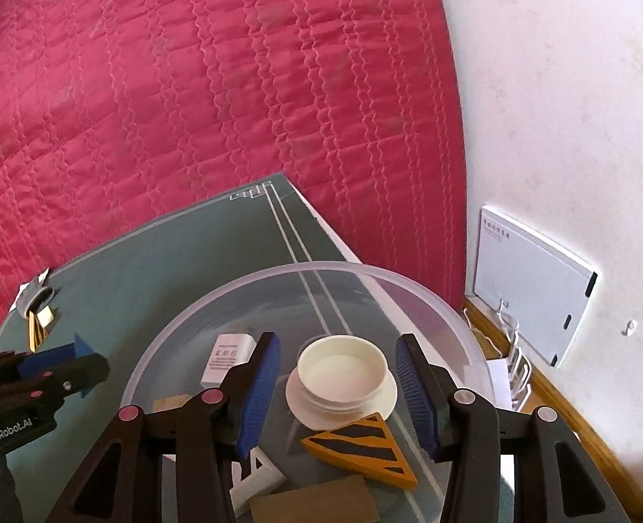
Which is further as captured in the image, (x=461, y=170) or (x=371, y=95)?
(x=461, y=170)

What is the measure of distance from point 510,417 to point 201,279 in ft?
1.052

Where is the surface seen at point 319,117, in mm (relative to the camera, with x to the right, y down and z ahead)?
(-6, -304, 572)

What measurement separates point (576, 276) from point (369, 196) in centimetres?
52.9

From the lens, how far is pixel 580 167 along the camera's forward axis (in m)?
0.394

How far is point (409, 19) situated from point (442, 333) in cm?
70.9

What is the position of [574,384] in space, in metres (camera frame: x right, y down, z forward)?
(0.679, 0.336, 0.525)

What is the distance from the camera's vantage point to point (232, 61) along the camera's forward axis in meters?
0.466

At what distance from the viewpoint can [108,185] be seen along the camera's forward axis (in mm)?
496

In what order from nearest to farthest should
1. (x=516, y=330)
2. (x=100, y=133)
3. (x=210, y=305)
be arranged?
(x=210, y=305) → (x=100, y=133) → (x=516, y=330)

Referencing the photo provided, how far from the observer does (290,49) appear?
48.5 centimetres

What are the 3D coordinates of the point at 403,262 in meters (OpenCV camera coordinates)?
(0.228, 0.004, 0.800)

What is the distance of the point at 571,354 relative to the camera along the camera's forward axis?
533mm

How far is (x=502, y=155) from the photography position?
0.604 metres

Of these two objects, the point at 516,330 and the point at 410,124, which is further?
the point at 516,330

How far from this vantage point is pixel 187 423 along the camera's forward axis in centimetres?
6.3

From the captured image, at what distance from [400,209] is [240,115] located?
44.3cm

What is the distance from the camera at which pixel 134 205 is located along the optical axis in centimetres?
53.6

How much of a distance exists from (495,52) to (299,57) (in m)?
0.451

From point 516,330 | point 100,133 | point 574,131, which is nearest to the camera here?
point 574,131

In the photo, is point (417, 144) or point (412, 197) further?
point (412, 197)

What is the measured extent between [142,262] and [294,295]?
0.999 ft

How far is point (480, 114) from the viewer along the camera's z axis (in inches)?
24.15
